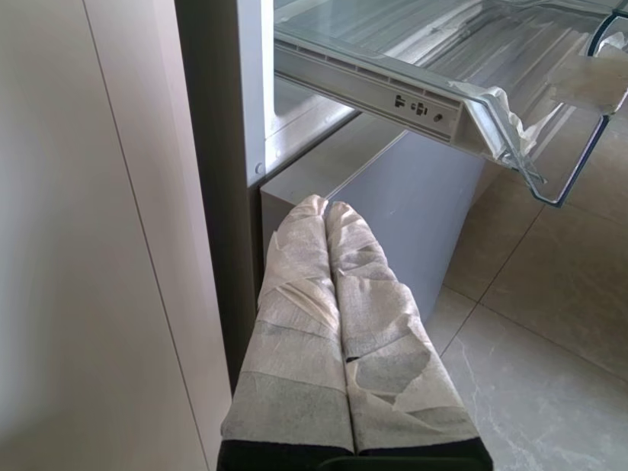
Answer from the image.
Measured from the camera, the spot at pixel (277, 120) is 45 centimetres away.
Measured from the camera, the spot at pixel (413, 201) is 68 centimetres away.
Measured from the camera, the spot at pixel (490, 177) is 142 centimetres away.
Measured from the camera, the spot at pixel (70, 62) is 27 centimetres away.
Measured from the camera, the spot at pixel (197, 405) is 61 centimetres away.
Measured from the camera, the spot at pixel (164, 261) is 43 centimetres away.
